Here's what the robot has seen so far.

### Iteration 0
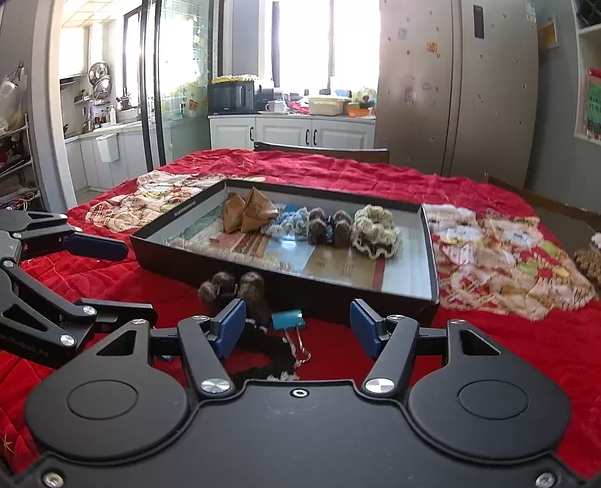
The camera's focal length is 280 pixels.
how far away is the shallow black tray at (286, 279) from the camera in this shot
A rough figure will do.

223 mm


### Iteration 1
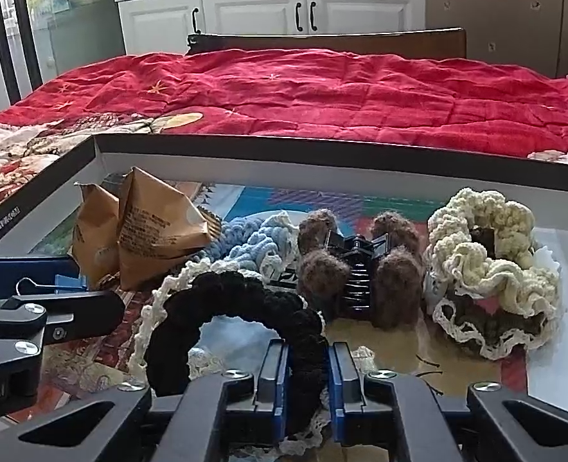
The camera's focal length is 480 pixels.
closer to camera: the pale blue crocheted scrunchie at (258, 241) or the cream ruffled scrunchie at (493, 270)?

the cream ruffled scrunchie

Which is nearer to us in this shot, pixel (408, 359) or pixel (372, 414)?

pixel (372, 414)

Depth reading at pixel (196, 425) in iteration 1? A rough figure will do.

74 mm


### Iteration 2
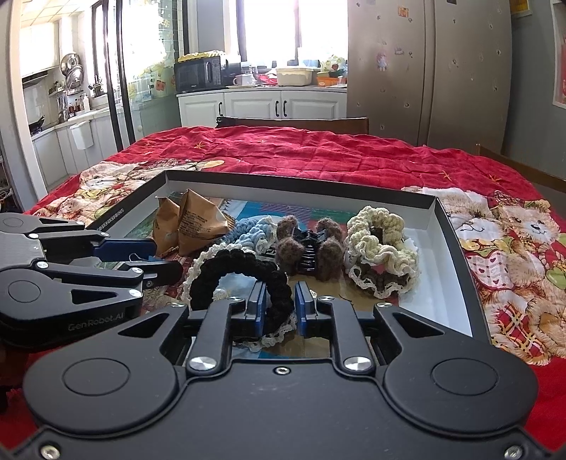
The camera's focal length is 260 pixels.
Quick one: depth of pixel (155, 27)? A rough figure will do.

1547 mm

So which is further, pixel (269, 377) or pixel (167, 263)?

pixel (167, 263)

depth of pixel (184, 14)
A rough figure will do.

1719 mm


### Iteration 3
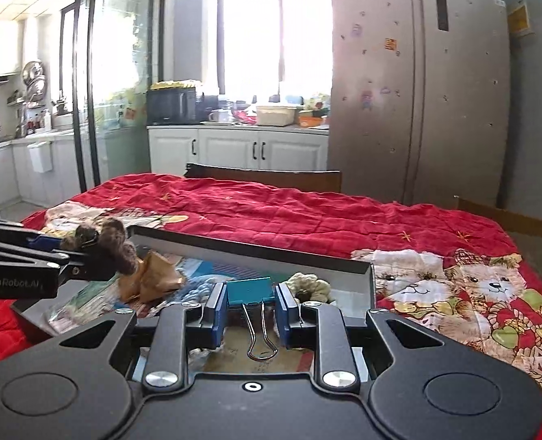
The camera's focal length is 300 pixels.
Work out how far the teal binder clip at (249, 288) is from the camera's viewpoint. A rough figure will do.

137 mm

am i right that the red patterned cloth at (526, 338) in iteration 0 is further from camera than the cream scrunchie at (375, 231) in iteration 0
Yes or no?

no

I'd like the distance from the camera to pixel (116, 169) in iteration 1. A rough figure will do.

318 mm

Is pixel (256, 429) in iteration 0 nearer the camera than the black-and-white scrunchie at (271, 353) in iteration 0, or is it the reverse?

pixel (256, 429) in iteration 0

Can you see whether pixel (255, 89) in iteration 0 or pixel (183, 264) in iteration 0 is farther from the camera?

pixel (255, 89) in iteration 0

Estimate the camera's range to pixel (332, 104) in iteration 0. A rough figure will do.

1830 mm

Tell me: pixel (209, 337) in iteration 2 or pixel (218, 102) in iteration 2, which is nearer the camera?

pixel (209, 337) in iteration 2

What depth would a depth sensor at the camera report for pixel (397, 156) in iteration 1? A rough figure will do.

256 mm

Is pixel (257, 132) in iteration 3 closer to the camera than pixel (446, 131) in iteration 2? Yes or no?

no

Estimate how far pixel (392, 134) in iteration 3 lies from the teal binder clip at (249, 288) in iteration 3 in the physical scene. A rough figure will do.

1349 mm

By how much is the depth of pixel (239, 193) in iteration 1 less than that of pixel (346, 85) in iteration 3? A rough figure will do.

984 mm

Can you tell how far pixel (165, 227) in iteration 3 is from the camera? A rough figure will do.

483 mm

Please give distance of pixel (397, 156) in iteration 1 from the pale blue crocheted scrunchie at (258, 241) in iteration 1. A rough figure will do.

103 mm

